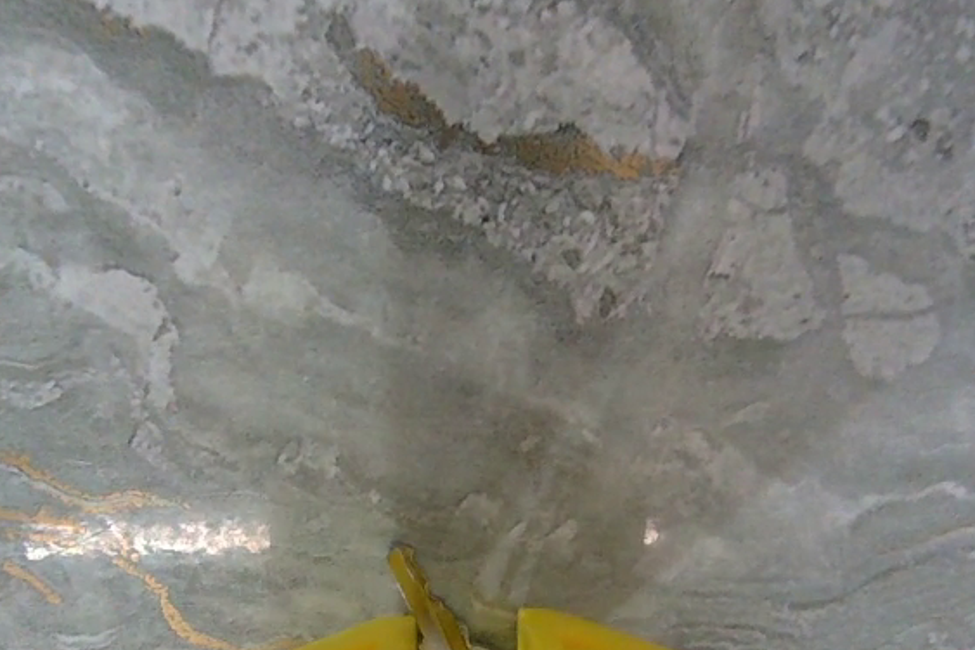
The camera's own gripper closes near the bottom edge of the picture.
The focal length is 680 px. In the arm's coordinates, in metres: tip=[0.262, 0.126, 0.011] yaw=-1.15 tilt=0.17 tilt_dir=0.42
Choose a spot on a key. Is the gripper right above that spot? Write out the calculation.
Key: pixel (426, 609)
Going straight down, the gripper lands at: (468, 645)
Offset right in the picture ≈ -0.005 m
Offset up in the picture ≈ 0.007 m
Picture right, in the arm's axes = (cos(yaw), sin(yaw)) = (cos(-1.15), sin(-1.15)) = (0.408, -0.913)
Picture up, in the arm's axes = (-sin(yaw), cos(yaw)) = (0.913, 0.408)
Move = offset right × picture right + offset up × picture up = -0.005 × (0.408, -0.913) + 0.007 × (0.913, 0.408) = (0.004, 0.007) m
Target = tip + move = (0.262, 0.126) + (0.004, 0.007) = (0.266, 0.133) m
Distance to move = √(0.004² + 0.007²) = 0.008 m
Lined up (within 0.02 m)? 0.008 < 0.02, so yes
